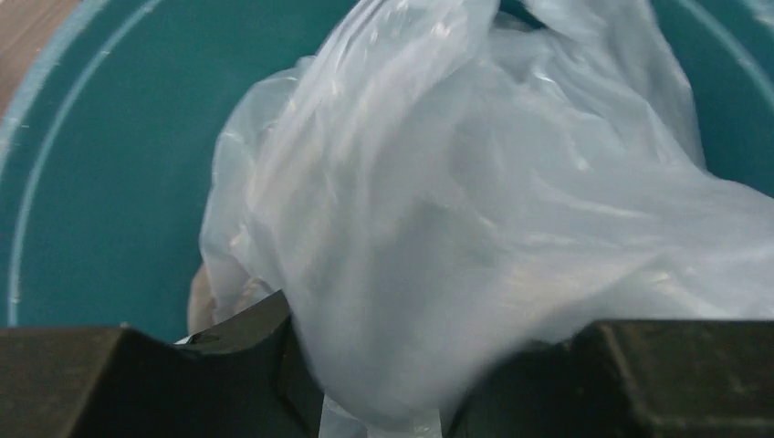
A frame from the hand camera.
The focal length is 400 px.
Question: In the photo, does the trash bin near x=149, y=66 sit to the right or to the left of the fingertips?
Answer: Left.

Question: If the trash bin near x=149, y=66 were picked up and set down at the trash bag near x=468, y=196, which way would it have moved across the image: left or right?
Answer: Right.

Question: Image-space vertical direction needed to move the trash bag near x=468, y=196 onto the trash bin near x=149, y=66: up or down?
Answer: Up.

